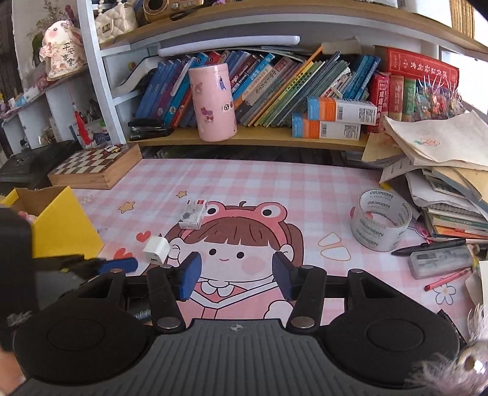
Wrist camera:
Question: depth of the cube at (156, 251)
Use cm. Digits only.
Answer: 26.6

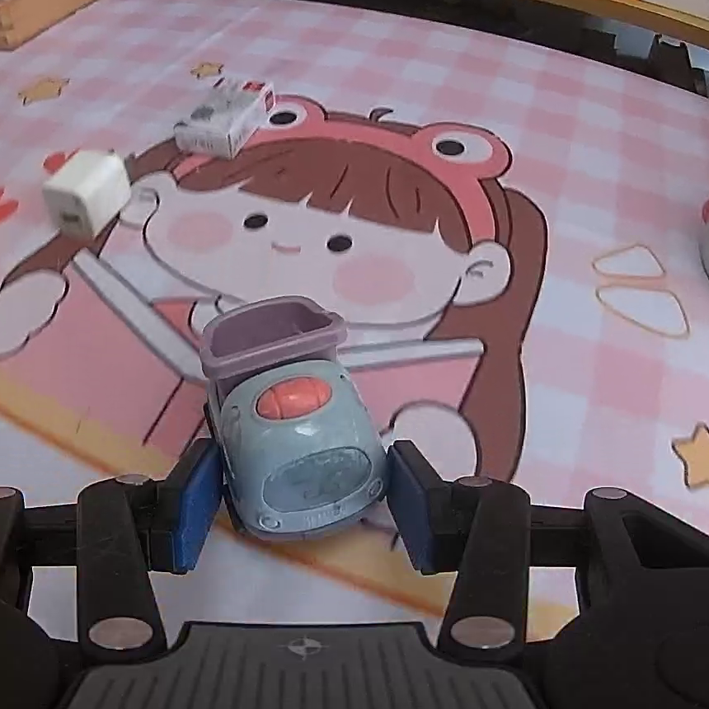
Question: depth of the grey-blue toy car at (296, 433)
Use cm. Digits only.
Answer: 11.5

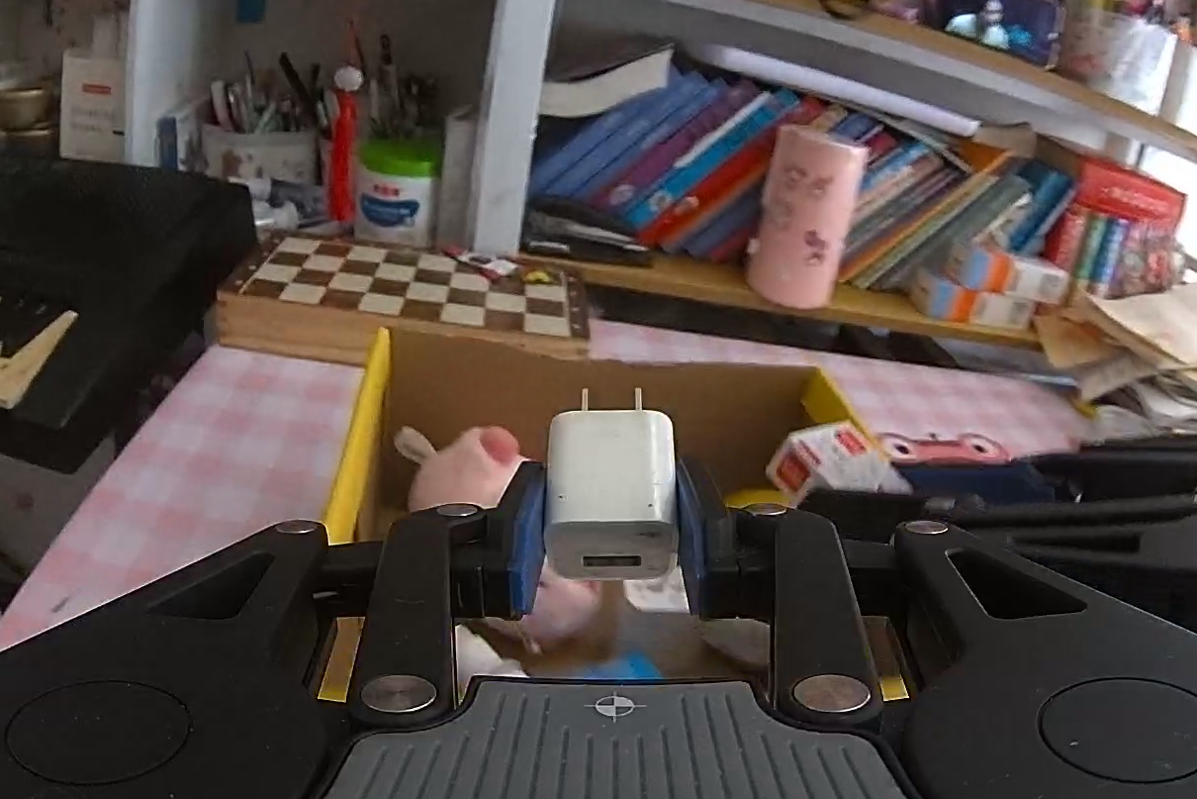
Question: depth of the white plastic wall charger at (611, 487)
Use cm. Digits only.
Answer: 12.3

